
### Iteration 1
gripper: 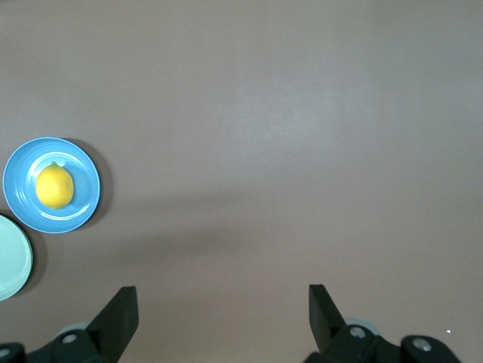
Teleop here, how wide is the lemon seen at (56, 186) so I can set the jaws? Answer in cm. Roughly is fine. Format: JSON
{"value_cm": 8}

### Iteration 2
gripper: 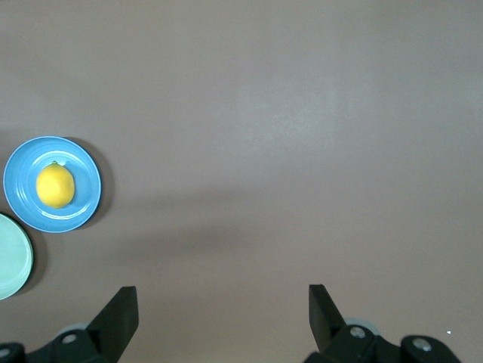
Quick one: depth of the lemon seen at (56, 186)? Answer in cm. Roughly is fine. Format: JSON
{"value_cm": 55}
